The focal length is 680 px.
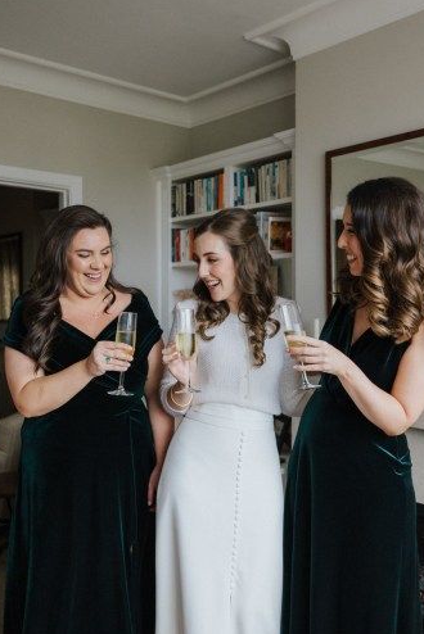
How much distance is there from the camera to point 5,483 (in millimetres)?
3716

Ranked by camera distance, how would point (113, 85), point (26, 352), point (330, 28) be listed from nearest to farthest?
point (26, 352) → point (330, 28) → point (113, 85)

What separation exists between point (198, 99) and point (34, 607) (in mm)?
3806

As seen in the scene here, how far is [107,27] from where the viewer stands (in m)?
3.64

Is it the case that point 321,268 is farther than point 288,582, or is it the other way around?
point 321,268

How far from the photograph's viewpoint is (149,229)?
501 cm

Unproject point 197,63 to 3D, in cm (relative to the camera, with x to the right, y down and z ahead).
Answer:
(-9, -156, 417)

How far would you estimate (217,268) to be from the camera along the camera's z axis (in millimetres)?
1873

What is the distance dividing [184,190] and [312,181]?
1407mm

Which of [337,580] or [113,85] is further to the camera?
[113,85]

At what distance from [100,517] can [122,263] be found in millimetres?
3107

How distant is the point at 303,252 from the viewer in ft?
12.1

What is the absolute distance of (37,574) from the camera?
1923 mm

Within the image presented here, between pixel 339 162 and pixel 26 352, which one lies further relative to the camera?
pixel 339 162

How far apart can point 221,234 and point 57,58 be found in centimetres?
280

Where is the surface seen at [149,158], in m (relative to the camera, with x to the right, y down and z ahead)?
(-0.46, -1.17, 5.00)

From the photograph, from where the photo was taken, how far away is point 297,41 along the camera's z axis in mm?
3608

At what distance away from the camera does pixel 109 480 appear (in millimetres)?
1936

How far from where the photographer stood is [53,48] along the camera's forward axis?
396 centimetres

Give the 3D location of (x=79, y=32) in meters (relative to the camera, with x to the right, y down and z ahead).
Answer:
(-0.73, -1.55, 3.72)

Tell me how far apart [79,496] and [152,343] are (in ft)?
1.60

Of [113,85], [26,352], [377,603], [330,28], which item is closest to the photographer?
[377,603]

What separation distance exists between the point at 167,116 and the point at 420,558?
349cm
